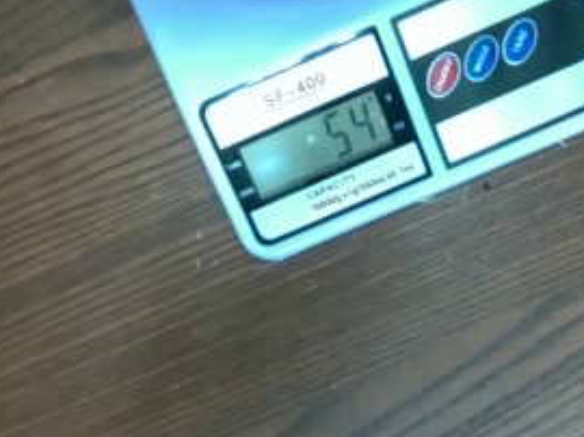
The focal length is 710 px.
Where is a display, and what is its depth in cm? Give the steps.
Pixel: (342, 133)
Endpoints: (251, 174), (383, 114)
Apparent span = sqrt((383 - 251)^2 + (174 - 114)^2) = 145 px
Real span: about 5.2 cm
Distance from the camera = focal length * real span / apparent span = 710 * 5.2 / 145 = 25.5 cm
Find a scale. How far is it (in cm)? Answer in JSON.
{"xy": [386, 40], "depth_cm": 24.4}
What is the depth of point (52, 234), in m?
0.28
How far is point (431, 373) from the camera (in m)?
0.29
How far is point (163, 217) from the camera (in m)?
0.28
